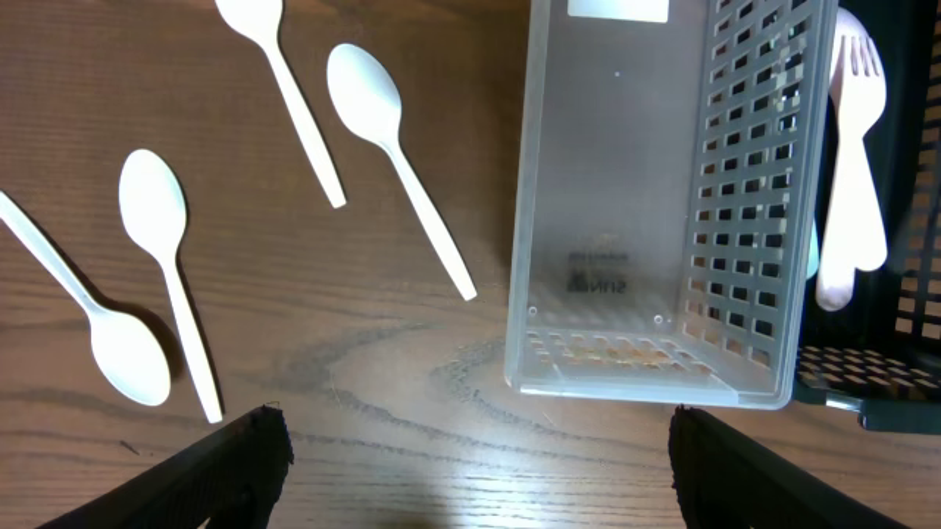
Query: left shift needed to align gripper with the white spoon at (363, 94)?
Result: yep
